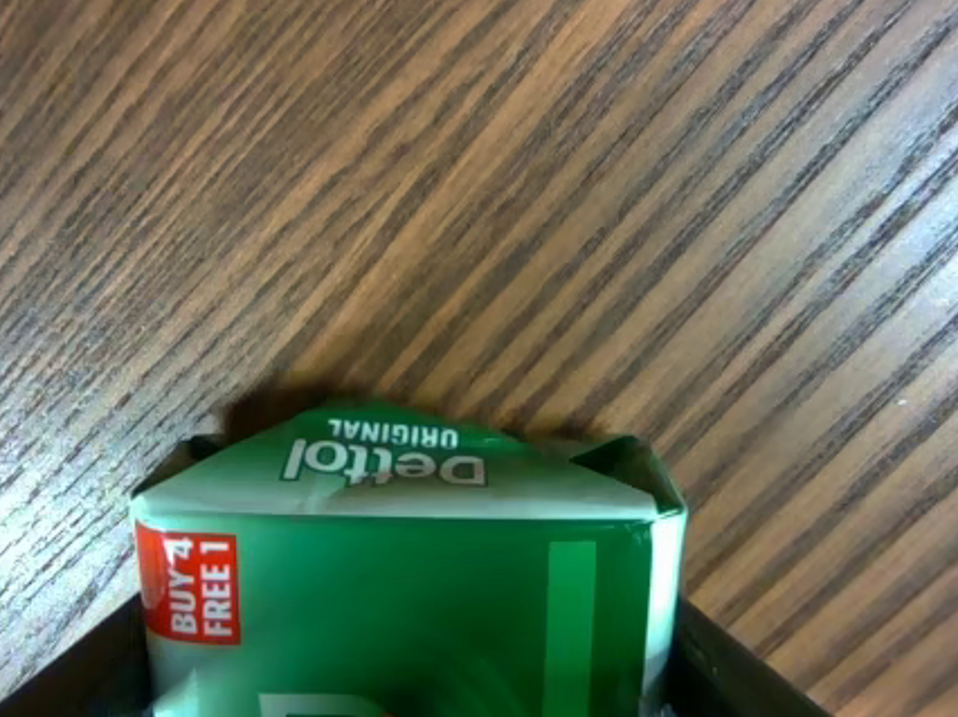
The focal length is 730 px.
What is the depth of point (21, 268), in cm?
9.0
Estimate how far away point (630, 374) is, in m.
0.090
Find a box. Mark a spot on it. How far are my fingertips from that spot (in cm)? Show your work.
Where the fingertips would meet: at (425, 610), depth ≈ 9.5 cm
Box: at (412, 567), depth ≈ 6.8 cm
Ahead = object depth - fingertip depth = 6.8 - 9.5 = -2.7 cm
Right of the fingertips ≈ -0.1 cm
Down from the fingertips ≈ -1.4 cm
Total distance = sqrt(ahead^2 + right^2 + down^2) = sqrt((-2.7)^2 + (-0.1)^2 + (-1.4)^2) = 3.0 cm
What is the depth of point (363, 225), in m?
0.087
